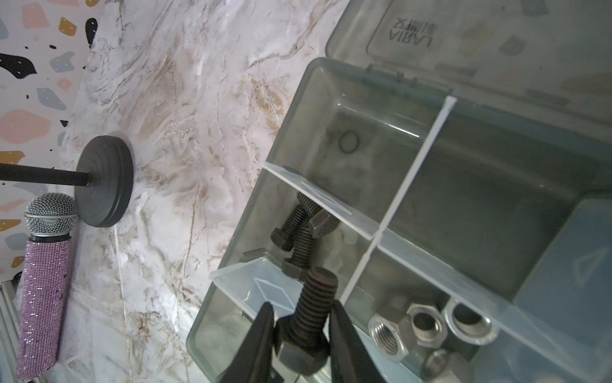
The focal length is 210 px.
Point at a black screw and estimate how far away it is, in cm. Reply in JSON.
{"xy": [315, 301], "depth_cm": 8.2}
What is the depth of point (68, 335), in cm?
31.3
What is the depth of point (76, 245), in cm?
31.9
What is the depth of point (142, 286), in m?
0.25
